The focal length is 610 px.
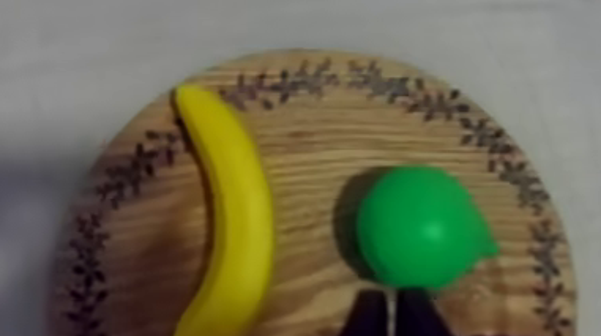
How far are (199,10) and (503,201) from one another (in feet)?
0.75

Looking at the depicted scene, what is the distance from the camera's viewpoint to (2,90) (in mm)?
338

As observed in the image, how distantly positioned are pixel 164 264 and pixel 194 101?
9.2 centimetres

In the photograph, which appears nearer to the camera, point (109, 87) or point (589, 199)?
point (109, 87)

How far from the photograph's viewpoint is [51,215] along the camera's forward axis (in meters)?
0.33

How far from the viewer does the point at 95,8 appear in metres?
0.36

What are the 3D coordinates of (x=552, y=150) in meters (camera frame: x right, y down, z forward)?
(0.179, -0.014, 0.409)

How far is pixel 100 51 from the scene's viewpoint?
35.5 centimetres

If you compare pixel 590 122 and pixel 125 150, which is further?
pixel 590 122

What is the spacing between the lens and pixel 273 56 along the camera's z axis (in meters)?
0.36

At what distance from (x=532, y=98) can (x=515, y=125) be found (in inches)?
1.09

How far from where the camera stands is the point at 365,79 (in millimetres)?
375

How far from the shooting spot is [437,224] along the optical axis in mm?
315

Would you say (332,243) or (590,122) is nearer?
(332,243)

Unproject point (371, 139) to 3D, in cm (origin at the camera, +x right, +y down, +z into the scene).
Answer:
(4.3, -1.7, 37.4)

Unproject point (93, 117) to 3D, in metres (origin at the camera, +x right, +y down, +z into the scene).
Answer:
(-0.123, -0.030, 0.348)

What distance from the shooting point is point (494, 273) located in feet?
1.24

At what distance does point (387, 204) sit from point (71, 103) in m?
0.19

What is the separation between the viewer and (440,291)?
1.220 ft

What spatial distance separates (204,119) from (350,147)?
9.5cm

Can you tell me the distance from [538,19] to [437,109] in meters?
0.13
